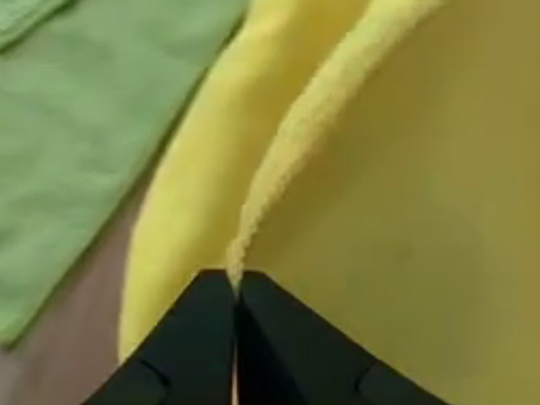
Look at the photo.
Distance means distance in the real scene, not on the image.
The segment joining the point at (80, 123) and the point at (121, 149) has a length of two centimetres.
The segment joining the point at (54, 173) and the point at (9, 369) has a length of eight centimetres.
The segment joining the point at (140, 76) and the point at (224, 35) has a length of four centimetres.
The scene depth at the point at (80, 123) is twenty-seven centimetres.
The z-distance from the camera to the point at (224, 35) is twenty-nine centimetres.
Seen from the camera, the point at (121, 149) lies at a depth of twenty-seven centimetres.
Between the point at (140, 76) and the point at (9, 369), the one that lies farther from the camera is the point at (140, 76).
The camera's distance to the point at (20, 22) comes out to thirty-one centimetres.
